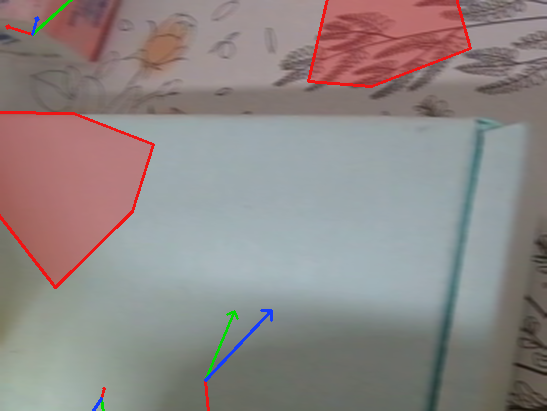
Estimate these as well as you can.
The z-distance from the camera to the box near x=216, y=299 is 0.095 meters.
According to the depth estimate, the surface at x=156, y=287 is 0.102 meters from the camera.
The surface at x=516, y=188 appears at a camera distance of 0.079 meters.
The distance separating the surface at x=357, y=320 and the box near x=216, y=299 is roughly 0.025 meters.
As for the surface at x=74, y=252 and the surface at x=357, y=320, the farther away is the surface at x=74, y=252.
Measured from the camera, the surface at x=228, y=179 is 0.102 meters away.
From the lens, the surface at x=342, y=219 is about 0.089 meters away.
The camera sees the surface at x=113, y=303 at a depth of 0.106 meters.
